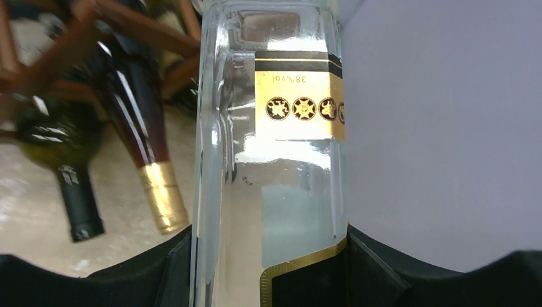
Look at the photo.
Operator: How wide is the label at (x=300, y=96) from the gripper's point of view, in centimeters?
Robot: 4 centimeters.
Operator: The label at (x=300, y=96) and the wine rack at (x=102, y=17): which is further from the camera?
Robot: The wine rack.
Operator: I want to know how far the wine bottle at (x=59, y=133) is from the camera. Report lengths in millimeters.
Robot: 270 millimeters.
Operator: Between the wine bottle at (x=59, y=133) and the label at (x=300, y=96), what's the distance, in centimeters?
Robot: 27 centimeters.
